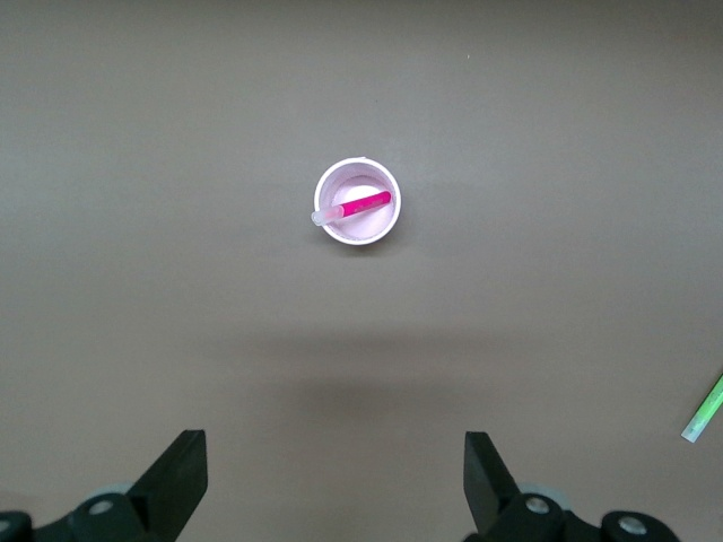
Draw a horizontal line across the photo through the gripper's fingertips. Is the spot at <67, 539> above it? No.
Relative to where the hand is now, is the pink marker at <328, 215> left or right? Left.
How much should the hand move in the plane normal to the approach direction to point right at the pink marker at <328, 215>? 2.8 cm left and 9.9 cm up.
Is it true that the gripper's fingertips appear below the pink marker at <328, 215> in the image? Yes.
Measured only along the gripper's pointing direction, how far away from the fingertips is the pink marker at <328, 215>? 30.1 cm.
